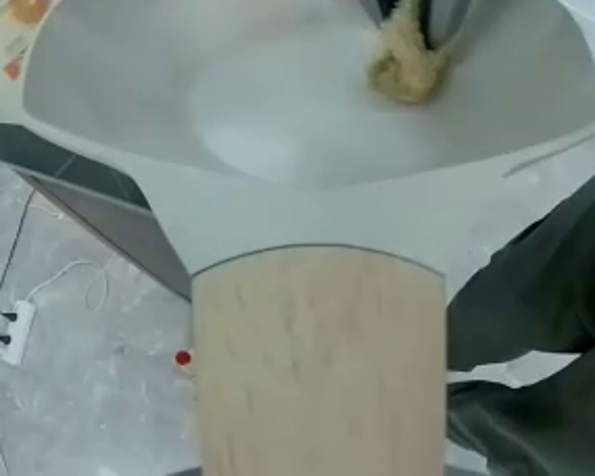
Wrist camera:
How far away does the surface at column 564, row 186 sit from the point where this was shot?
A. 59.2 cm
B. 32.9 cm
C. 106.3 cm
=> C. 106.3 cm
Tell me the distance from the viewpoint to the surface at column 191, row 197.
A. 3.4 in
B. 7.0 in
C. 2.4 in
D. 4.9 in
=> A. 3.4 in
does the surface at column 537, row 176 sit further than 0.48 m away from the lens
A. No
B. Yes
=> B. Yes
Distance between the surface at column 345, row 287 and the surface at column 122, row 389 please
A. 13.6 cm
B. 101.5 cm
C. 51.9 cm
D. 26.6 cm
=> B. 101.5 cm
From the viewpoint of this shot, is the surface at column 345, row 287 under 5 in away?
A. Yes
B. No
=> A. Yes
